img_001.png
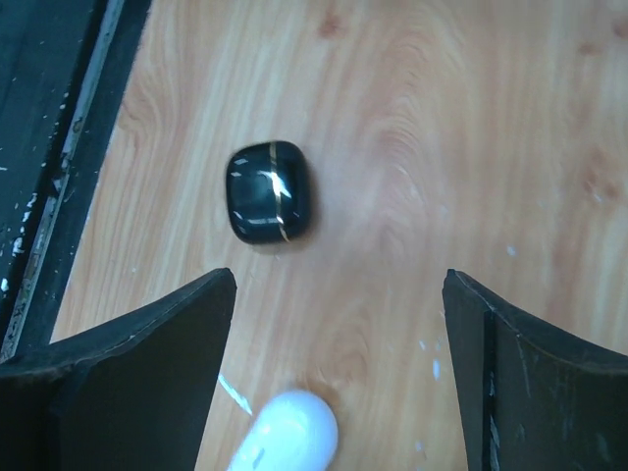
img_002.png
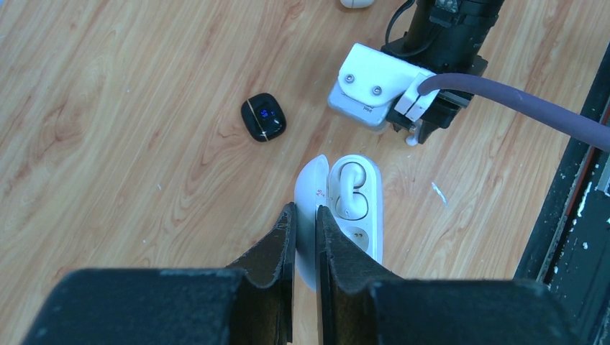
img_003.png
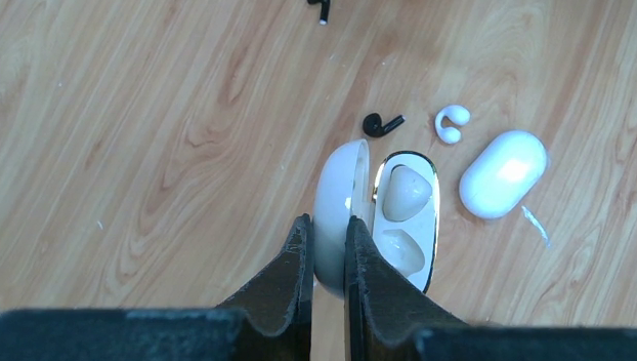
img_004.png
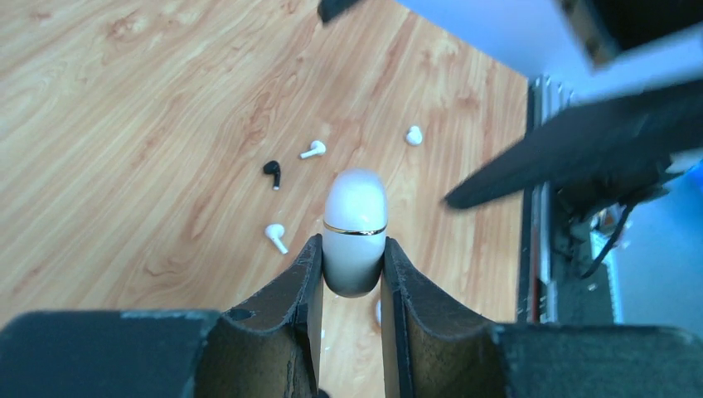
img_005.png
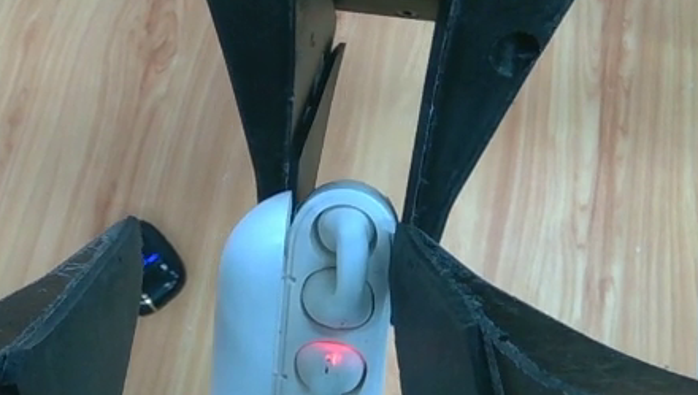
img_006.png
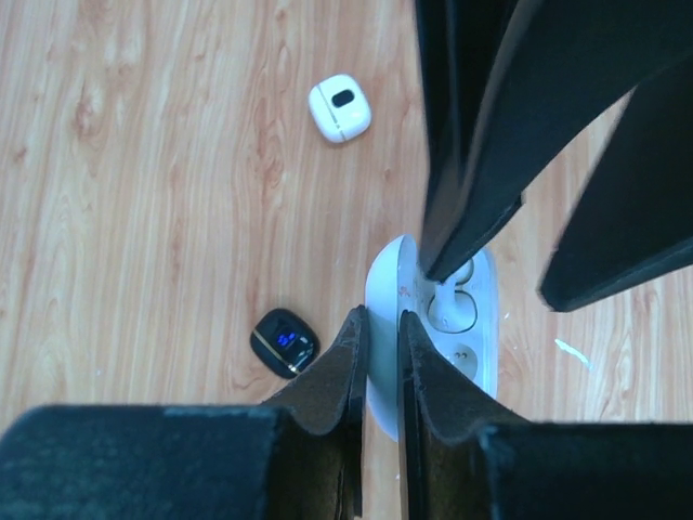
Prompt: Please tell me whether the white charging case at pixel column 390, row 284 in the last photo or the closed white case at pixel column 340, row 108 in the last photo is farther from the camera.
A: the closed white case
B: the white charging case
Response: A: the closed white case

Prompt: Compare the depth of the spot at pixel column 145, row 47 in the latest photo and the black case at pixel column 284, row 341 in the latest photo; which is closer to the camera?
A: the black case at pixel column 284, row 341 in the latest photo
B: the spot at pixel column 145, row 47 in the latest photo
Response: A: the black case at pixel column 284, row 341 in the latest photo

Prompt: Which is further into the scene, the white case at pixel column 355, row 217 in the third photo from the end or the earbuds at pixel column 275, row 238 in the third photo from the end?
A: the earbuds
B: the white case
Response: A: the earbuds

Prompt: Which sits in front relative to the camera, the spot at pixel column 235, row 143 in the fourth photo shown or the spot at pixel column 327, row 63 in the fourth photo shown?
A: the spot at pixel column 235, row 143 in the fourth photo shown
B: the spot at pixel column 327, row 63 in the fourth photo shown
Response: A: the spot at pixel column 235, row 143 in the fourth photo shown

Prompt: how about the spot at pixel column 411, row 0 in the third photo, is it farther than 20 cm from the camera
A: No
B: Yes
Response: B: Yes

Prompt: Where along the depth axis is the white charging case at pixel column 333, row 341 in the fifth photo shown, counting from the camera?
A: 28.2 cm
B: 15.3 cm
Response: B: 15.3 cm

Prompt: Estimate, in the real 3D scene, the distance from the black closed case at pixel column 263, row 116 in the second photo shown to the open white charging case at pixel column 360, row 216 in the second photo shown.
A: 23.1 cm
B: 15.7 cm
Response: A: 23.1 cm

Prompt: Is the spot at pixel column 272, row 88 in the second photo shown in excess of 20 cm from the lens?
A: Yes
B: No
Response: A: Yes

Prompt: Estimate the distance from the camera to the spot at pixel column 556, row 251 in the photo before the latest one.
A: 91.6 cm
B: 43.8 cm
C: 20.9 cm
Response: B: 43.8 cm

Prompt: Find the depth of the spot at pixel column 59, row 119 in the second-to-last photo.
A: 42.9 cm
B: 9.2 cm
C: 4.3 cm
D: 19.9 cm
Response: A: 42.9 cm

